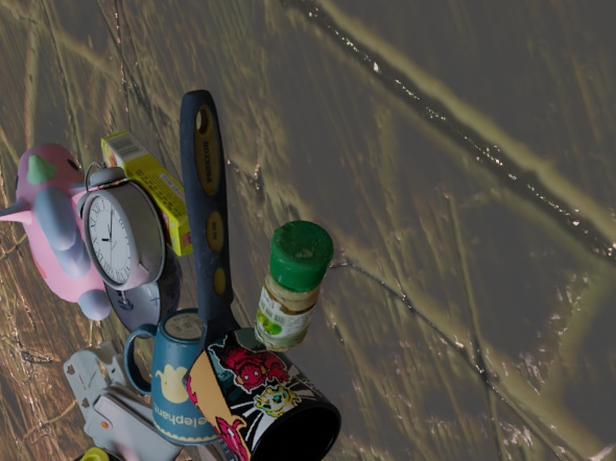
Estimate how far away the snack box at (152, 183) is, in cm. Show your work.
Edge pixels: (103, 137), (192, 252)
Real size: about 13.0 cm
Size in the image = sqrt((192 - 103)^2 + (252 - 137)^2) = 145 px
Focal length: about 960 px
Distance from the camera = focal length * real size / size in the image = 960 * 13.0 / 145 = 86.1 cm
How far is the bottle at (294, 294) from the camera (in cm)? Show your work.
Edge pixels: (307, 220), (280, 352)
Real size: about 9.5 cm
Size in the image = sqrt((307 - 280)^2 + (352 - 220)^2) = 135 px
Distance from the camera = focal length * real size / size in the image = 960 * 9.5 / 135 = 67.6 cm
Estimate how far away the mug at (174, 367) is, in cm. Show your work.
Edge pixels: (178, 310), (196, 445)
Real size: about 12.5 cm
Size in the image = sqrt((196 - 178)^2 + (445 - 310)^2) = 136 px
Distance from the camera = focal length * real size / size in the image = 960 * 12.5 / 136 = 88.2 cm
